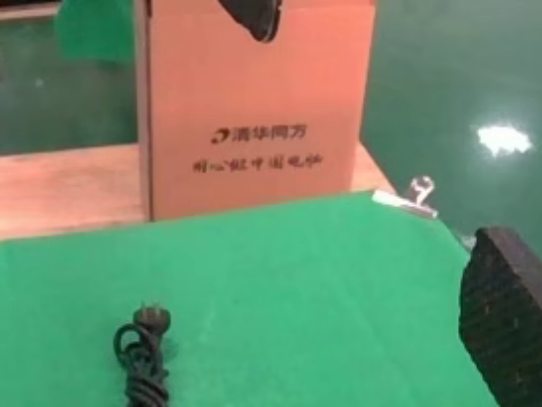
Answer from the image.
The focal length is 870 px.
Can you tell me which is farther away, the spot at pixel column 509, row 203 or the printed carton seen at column 263, row 66? spot at pixel column 509, row 203
Is the spot at pixel column 519, row 145 further away from the camera than the spot at pixel column 284, row 314? Write 1 for yes and 0 for no. 1
Checking: how far is the spot at pixel column 54, row 102 from my camera right now (metres)? Leave out the unit. 2.42
Compare the depth of the spot at pixel column 199, row 60 and the spot at pixel column 18, row 370; which is closer to the camera? spot at pixel column 18, row 370
Tell me the distance from the camera to the spot at pixel column 298, row 18. Measure in metres. Leave out the unit. 1.43
